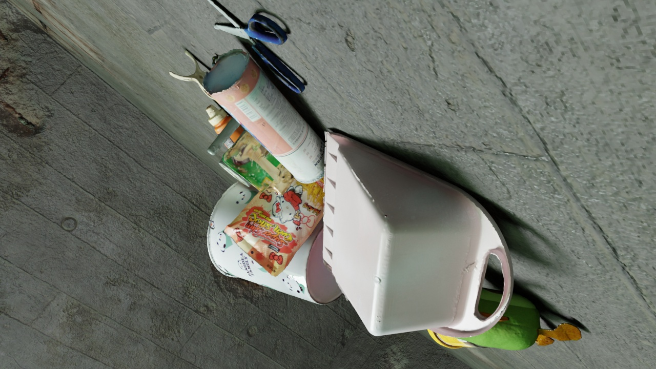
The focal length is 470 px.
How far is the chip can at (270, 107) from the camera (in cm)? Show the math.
Edge pixels: (213, 65), (323, 175)
Actual size parallel to the image plane ≈ 21.0 cm
Size in pixels = √((323 - 213)² + (175 - 65)²) = 156 px
Distance from the camera = focal length × actual size / size in pixels = 470 × 21.0 / 156 = 63.3 cm
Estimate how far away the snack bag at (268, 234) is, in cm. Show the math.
Edge pixels: (319, 181), (251, 258)
Actual size parallel to the image plane ≈ 18.1 cm
Size in pixels = √((319 - 251)² + (258 - 181)²) = 103 px
Distance from the camera = focal length × actual size / size in pixels = 470 × 18.1 / 103 = 82.6 cm
